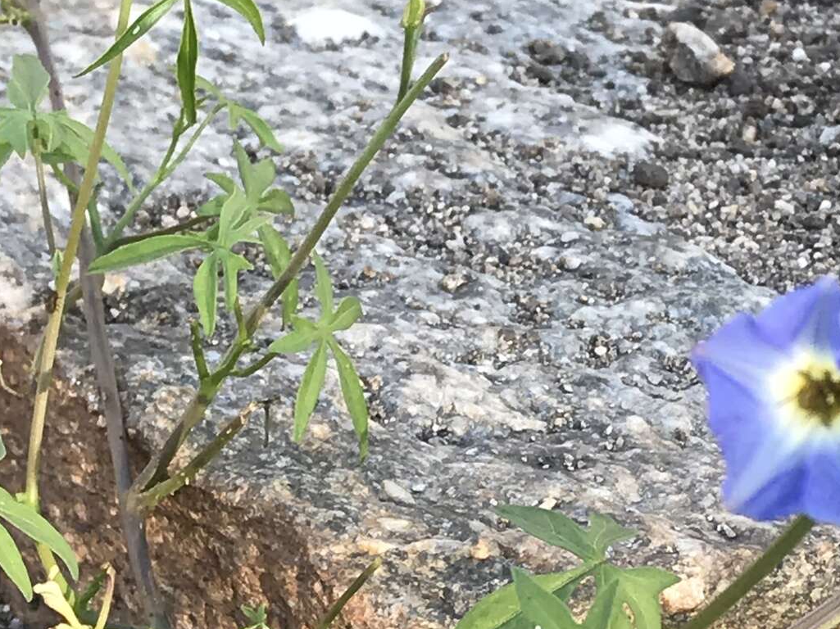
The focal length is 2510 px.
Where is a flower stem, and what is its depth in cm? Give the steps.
Pixel: (282, 281)
Edges: (144, 489), (439, 56)
Span in pixels = √((439 - 144)² + (489 - 56)²) = 524 px
Actual span ≈ 8.9 cm
Depth = focal length × actual span / span in pixels = 2510 × 8.9 / 524 = 42.6 cm
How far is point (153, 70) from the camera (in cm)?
57.6
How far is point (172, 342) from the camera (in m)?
0.502
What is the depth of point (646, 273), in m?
0.536
